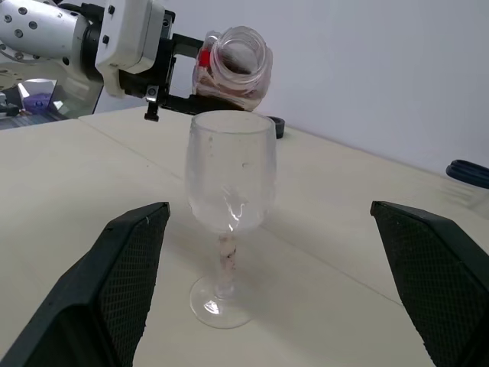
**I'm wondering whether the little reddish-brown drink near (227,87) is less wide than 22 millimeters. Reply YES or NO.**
NO

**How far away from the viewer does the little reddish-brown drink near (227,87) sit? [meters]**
0.221 meters

